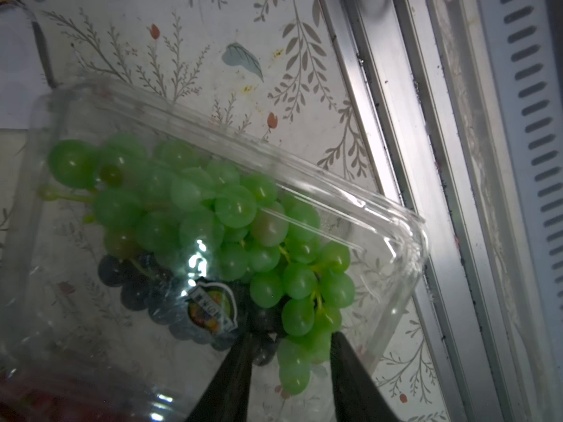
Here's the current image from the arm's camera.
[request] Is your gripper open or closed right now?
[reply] My gripper is open, with a gap between its two fingers.
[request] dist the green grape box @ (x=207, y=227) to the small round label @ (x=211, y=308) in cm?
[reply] I'd say 4.5 cm.
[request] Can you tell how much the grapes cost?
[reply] No, I can't tell their price from the photo.
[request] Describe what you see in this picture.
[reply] A clear plastic container of green and dark grapes sits on a pale surface with a leafy plant pattern, next to metal rails, with two dark gripper fingers at the bottom edge.
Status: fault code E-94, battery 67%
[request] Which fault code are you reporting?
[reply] Fault code E-94.
